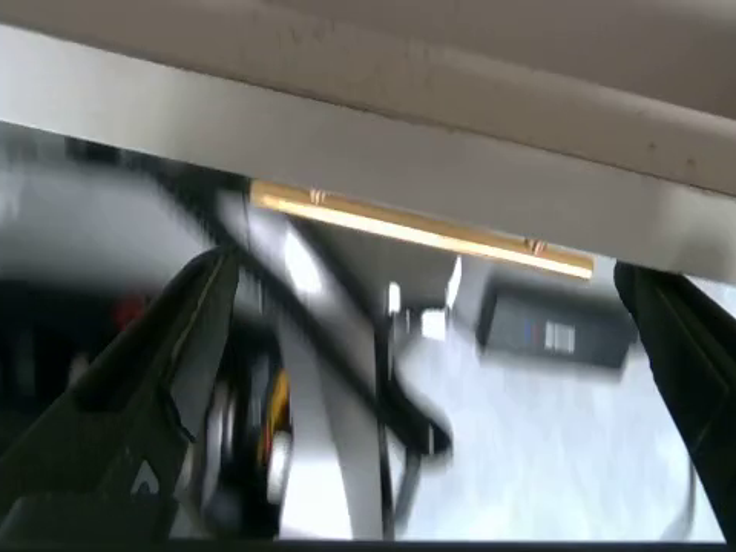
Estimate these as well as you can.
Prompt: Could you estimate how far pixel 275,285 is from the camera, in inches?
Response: 18.1

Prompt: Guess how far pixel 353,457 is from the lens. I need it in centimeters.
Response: 53.8

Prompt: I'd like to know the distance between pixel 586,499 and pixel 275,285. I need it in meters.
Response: 0.762

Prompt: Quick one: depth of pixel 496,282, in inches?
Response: 29.2

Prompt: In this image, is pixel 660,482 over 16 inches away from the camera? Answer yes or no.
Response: Yes.

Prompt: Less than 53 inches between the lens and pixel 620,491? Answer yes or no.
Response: Yes.

